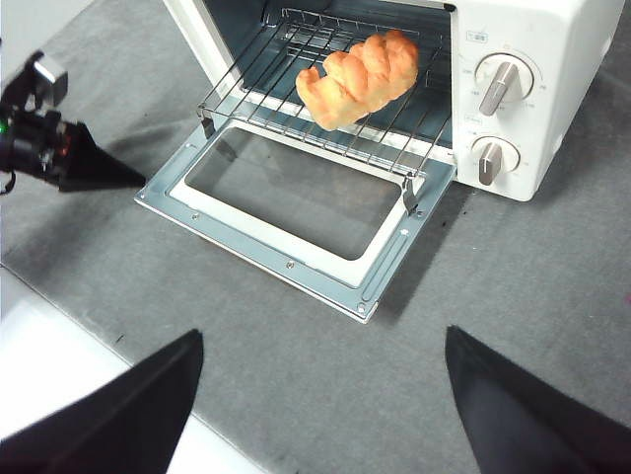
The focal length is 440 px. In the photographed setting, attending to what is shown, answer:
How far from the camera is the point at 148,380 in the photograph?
91 millimetres

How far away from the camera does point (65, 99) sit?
2.202 ft

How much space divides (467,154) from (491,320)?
13.6cm

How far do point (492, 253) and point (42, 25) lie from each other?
32.60 inches

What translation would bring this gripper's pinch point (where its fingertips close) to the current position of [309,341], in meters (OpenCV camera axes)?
(-0.014, 0.063, 0.267)

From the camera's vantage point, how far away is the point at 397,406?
13.58 inches

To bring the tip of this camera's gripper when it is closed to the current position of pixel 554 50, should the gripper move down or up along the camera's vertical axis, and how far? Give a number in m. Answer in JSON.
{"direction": "up", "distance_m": 0.134}

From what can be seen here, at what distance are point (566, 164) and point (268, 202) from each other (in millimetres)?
293

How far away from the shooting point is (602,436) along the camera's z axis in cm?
7.0

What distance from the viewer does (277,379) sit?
37.9cm

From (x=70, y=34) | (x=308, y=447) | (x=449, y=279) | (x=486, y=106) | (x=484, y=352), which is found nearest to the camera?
(x=484, y=352)

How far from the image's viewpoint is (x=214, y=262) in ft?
1.508

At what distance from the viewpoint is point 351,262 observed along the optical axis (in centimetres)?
40.4

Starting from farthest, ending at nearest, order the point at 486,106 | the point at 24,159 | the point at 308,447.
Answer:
the point at 24,159, the point at 308,447, the point at 486,106

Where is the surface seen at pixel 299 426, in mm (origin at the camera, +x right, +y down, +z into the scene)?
(-19, 152, 355)

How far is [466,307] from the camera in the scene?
0.370 m

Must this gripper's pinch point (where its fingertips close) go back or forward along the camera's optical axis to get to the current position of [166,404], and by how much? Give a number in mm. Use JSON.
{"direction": "back", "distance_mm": 25}

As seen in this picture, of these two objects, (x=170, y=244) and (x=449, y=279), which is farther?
(x=170, y=244)

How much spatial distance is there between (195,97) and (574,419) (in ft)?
1.989

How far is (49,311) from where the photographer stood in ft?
1.562

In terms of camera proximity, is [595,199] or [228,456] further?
[595,199]

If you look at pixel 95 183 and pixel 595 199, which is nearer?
pixel 595 199

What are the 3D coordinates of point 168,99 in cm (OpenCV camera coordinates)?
(-21.3, -18.7, 61.1)

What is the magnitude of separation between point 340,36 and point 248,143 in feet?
0.526

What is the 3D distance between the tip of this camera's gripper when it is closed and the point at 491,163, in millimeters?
256

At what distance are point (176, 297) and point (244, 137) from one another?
210 mm

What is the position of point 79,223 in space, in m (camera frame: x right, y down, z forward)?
(-0.291, -0.014, 0.533)
